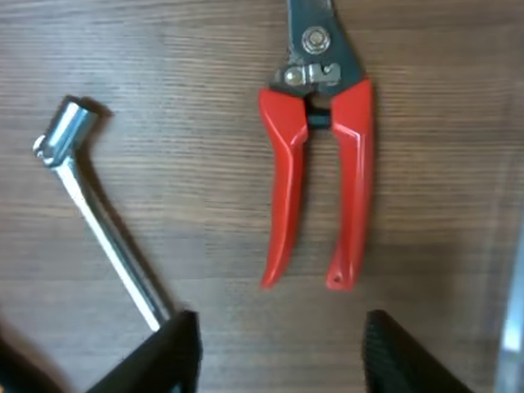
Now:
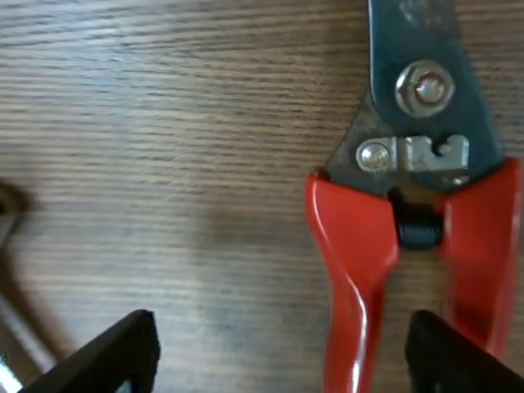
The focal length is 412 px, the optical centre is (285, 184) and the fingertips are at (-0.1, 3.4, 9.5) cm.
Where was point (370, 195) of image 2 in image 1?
[291, 96]
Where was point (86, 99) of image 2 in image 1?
[139, 51]
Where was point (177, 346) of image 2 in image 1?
[185, 204]
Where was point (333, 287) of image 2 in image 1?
[274, 145]
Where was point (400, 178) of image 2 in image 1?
[308, 89]
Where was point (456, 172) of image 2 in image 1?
[335, 82]
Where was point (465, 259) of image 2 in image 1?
[342, 130]
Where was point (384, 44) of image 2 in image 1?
[296, 18]
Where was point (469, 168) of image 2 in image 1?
[341, 80]
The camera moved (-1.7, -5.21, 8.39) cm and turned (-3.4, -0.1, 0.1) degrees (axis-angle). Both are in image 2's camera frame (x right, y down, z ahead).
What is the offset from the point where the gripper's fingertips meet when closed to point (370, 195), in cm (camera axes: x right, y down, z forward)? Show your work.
In image 1: (291, 96)
Lens distortion: small
Without the rotation = (291, 96) rotated by (3.4, 0.1, -0.1) degrees = (292, 70)
Shift in y = 70 - 195 = -125 px
Pixels from centre = 70 - 184 = -114 px
Depth = (focal length * move down - pixels from centre * move ahead) / shift = (412 * (-5.21) - (-114) * 8.39) / (-125) = (-2146.52 - (-956.46)) / (-125) = -1190.06 / (-125) = 9.5 cm
Right of the camera = (x - centre x) * depth / focal length = (370 - 285) * 9.5 / 412 = 2.0 cm
Down from the camera = (y - centre y) * depth / focal length = (195 - 184) * 9.5 / 412 = 0.3 cm
Offset = (right, down, depth) - fingertips = (2.0, 0.3, 9.5) - (-0.1, 3.4, 9.5) = (2.1, -3.1, 0.0) cm
Between the fingers? no
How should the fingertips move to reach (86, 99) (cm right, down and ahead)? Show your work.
In image 1: (139, 51)
Lens distortion: small
Without the rotation = (139, 51) rotated by (3.4, 0.1, -0.1) degrees = (136, 24)
Shift in y = 24 - 99 = -75 px
Pixels from centre = 24 - 184 = -160 px
Depth = (focal length * move down - pixels from centre * move ahead) / shift = (412 * (-5.21) - (-160) * 8.39) / (-75) = (-2146.52 - (-1342.4)) / (-75) = -804.12 / (-75) = 10.7 cm
Right of the camera = (x - centre x) * depth / focal length = (86 - 285) * 10.7 / 412 = -5.2 cm
Down from the camera = (y - centre y) * depth / focal length = (99 - 184) * 10.7 / 412 = -2.2 cm
Offset = (right, down, depth) - fingertips = (-5.2, -2.2, 10.7) - (-0.1, 3.4, 9.5) = (-5.1, -5.6, 1.2) cm
Between the fingers? no
